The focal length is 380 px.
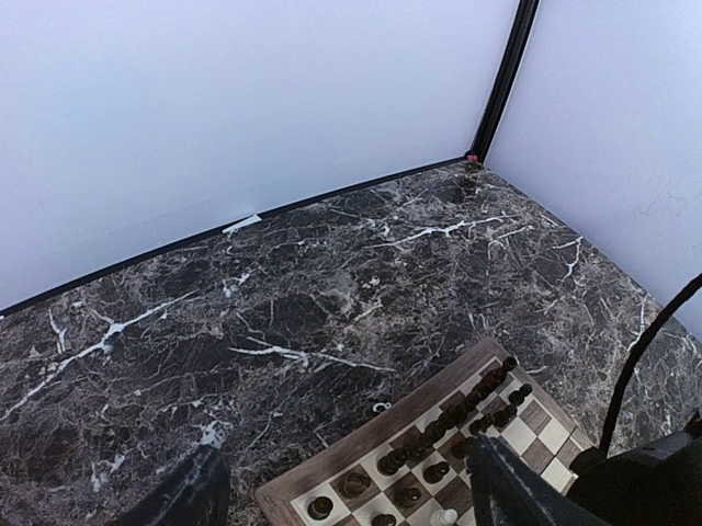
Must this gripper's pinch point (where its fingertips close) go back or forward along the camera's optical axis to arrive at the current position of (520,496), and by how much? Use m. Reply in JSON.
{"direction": "back", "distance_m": 0.031}

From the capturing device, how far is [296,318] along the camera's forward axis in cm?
40.7

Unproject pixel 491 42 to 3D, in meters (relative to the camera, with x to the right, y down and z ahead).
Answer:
(0.300, -0.444, 0.622)

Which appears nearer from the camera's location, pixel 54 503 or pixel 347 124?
pixel 54 503

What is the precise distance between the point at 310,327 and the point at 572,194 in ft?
2.103

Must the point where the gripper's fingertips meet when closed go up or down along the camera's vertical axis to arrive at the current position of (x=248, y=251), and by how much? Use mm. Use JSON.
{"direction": "up", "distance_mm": 70}

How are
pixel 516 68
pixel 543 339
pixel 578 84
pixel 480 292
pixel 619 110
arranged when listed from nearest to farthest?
pixel 543 339 → pixel 480 292 → pixel 619 110 → pixel 578 84 → pixel 516 68

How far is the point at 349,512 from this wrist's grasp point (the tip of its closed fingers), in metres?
0.201

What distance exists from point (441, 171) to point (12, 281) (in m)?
0.736

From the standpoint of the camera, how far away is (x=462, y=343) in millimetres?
413

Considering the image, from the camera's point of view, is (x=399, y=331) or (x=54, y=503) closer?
(x=54, y=503)

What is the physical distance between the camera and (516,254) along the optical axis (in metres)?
0.551

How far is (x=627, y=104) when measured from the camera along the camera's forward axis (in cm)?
52.4

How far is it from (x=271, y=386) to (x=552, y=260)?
482mm

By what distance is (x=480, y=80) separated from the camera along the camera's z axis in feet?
2.241

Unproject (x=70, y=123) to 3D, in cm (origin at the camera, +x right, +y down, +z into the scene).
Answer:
(-28.1, -14.6, 30.2)

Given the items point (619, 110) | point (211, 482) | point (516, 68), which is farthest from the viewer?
point (516, 68)

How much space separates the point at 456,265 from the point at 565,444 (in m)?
0.282

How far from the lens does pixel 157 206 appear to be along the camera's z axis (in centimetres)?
43.7

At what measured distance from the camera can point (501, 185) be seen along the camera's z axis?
2.347ft

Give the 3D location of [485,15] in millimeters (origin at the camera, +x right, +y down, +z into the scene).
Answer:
(268, -464, 563)

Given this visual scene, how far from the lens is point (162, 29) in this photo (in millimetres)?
304

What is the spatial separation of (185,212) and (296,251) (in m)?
0.159

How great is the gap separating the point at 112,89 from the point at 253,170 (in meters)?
0.229

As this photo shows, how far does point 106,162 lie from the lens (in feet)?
1.171

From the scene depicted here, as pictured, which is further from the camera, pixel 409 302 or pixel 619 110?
pixel 619 110

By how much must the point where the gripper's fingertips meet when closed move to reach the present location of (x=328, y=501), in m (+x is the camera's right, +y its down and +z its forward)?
(-0.012, 0.124, 0.152)
